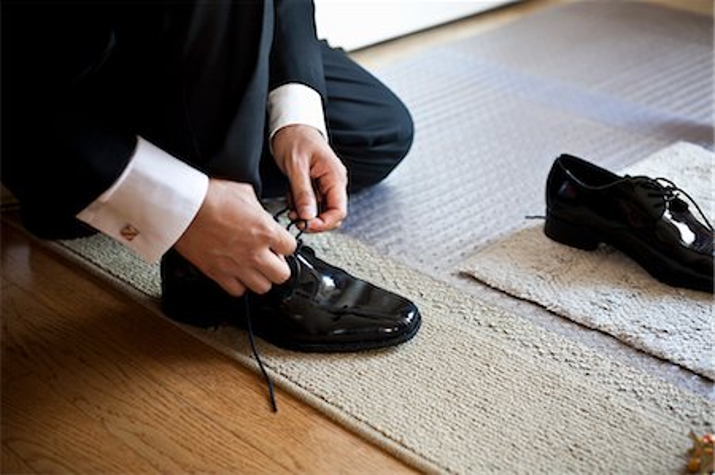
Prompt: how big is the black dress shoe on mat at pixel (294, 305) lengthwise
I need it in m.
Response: about 0.28 meters

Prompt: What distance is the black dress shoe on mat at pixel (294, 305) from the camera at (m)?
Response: about 1.54 meters

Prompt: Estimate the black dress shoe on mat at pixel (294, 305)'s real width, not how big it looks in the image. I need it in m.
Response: about 0.11 meters

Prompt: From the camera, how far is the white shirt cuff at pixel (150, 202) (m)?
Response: about 1.36 meters

